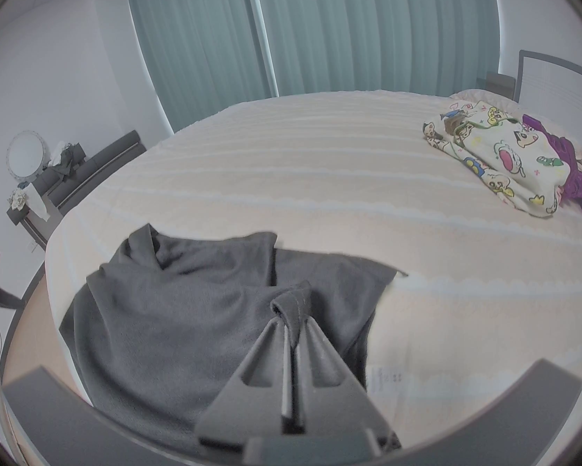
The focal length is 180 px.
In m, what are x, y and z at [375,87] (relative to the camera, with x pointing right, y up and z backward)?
(0.636, 1.066, -1.021)

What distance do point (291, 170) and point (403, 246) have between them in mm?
189

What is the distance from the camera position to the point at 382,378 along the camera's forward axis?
3.45 inches

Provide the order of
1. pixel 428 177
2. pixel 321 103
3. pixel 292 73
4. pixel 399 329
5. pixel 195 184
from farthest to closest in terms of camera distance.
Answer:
pixel 292 73 → pixel 321 103 → pixel 195 184 → pixel 428 177 → pixel 399 329

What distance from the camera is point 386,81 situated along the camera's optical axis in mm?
959

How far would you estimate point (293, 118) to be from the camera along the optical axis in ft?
1.64

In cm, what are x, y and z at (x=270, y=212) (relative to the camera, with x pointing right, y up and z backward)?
(-2.4, 2.3, -20.7)

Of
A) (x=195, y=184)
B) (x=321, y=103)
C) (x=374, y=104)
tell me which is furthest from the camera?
(x=321, y=103)

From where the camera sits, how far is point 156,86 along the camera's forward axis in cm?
140.7

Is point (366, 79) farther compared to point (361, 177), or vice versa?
point (366, 79)

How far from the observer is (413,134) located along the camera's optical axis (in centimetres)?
30.9

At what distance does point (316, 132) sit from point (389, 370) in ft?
1.40

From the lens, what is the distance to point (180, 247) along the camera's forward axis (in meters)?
0.16

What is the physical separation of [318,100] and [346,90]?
683mm

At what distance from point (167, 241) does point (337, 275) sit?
16.9 cm

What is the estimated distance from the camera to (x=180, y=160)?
42.3cm

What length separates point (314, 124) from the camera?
42.4 cm

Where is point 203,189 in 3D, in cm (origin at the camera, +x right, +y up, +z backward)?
(-14.6, 7.2, -27.7)

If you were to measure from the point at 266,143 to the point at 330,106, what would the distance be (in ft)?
1.33

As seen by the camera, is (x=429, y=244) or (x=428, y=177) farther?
(x=428, y=177)

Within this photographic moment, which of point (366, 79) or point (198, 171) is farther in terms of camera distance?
point (366, 79)

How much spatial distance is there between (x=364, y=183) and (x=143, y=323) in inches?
10.87

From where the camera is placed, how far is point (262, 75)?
1193 millimetres
